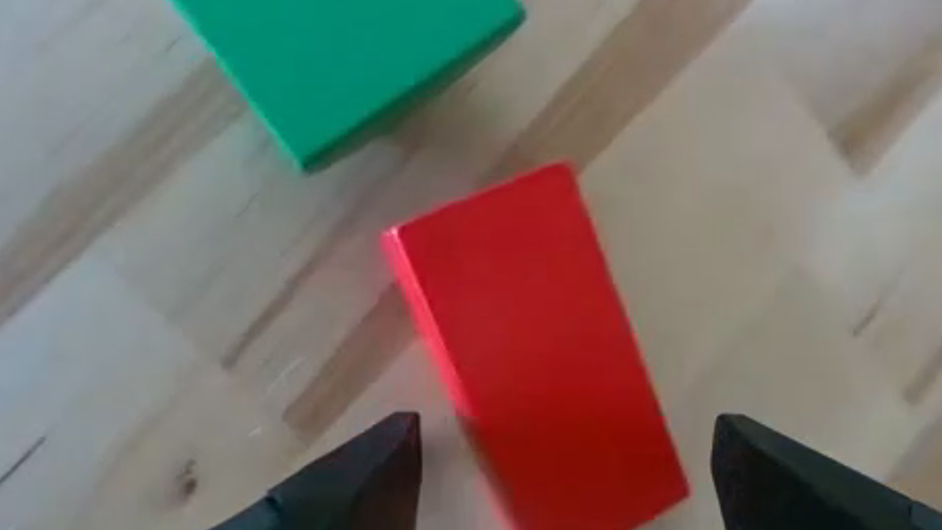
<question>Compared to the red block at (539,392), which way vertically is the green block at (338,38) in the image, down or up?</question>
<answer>Up.</answer>
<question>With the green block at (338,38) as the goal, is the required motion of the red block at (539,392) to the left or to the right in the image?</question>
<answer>Left.</answer>
